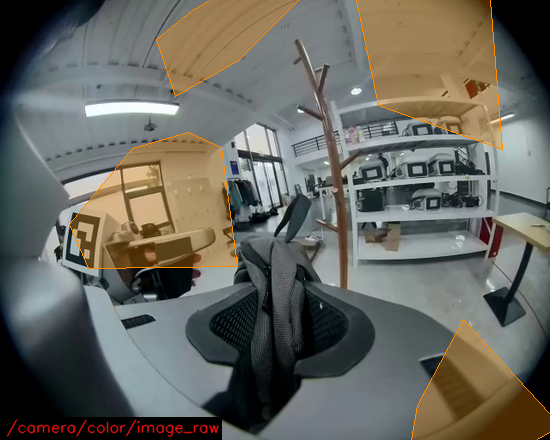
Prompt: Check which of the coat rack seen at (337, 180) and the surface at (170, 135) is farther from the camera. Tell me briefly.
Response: The surface at (170, 135), by depth.

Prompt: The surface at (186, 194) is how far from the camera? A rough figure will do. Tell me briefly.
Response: Maybe 2.3m.

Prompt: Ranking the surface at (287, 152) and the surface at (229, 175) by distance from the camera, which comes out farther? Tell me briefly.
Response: The surface at (287, 152), I'd say.

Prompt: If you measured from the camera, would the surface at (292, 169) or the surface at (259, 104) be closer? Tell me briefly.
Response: Closer: the surface at (259, 104)

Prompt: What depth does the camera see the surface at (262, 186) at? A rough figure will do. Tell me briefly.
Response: It's about 5.5m away.

